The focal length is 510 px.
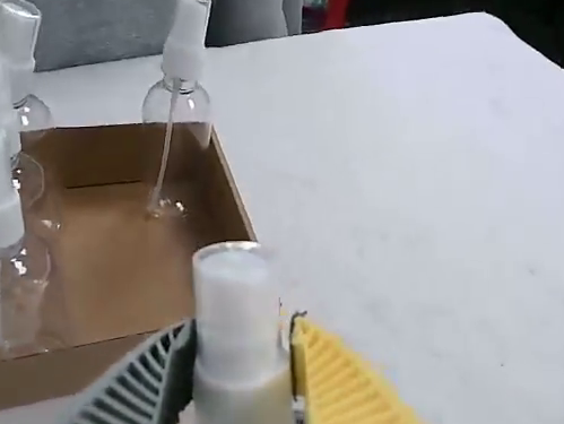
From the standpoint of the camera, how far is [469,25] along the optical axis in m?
0.64

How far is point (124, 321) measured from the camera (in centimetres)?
30.4

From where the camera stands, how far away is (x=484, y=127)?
0.50 metres

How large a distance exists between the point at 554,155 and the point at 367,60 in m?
0.20

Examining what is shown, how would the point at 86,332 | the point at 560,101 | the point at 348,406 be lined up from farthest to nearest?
the point at 560,101, the point at 86,332, the point at 348,406

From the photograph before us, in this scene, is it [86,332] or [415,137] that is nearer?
[86,332]

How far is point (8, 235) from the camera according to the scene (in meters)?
0.20

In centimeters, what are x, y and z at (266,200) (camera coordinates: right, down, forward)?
(-1.2, -0.9, 39.3)

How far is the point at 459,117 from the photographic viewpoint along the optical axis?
50.5 centimetres

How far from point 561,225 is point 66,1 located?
1.517 feet

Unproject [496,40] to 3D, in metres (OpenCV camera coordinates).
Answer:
(0.249, -0.200, 0.616)

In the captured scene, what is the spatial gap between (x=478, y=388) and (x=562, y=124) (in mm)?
331

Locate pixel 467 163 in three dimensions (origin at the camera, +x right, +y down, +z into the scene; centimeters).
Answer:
(16.2, -4.2, 45.9)

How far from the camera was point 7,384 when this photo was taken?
9.68 inches

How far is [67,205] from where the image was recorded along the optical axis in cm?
36.1

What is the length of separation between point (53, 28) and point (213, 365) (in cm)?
44.9

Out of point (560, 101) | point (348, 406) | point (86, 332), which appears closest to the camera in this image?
point (348, 406)

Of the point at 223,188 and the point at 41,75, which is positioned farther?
the point at 41,75

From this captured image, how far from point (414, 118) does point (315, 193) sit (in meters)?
0.15

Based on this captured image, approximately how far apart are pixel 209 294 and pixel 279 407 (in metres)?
0.03

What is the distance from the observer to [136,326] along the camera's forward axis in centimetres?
30.1

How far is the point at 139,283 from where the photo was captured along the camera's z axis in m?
0.33
